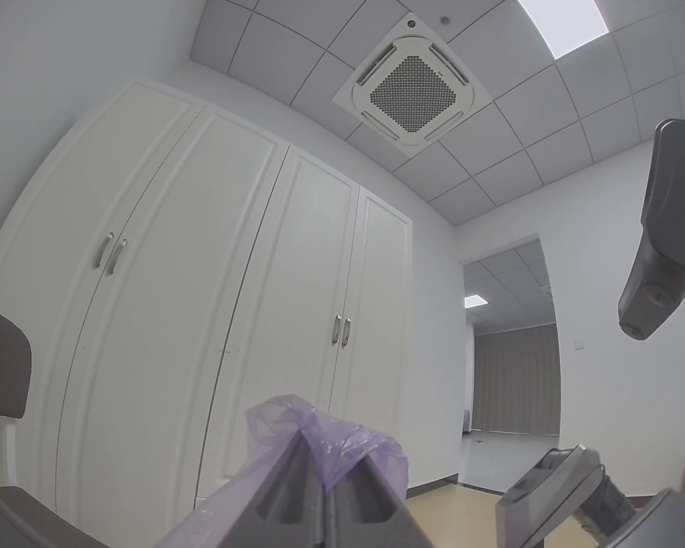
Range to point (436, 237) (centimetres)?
275.7 cm
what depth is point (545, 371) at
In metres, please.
4.880 m
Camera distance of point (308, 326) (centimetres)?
84.5 cm
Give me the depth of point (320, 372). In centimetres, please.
82.1 cm
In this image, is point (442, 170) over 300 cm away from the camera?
no
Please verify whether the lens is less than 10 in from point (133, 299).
no
